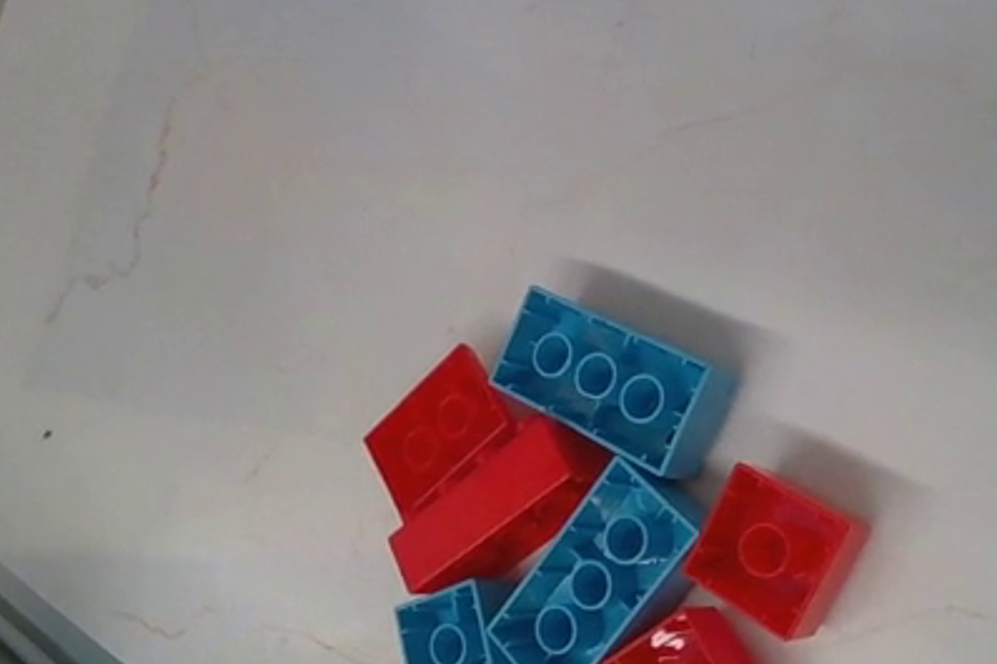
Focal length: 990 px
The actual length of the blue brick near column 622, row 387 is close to 6.6 cm.
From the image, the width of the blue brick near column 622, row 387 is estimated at 3.1 cm.
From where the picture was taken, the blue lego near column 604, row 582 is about 26.8 cm away.
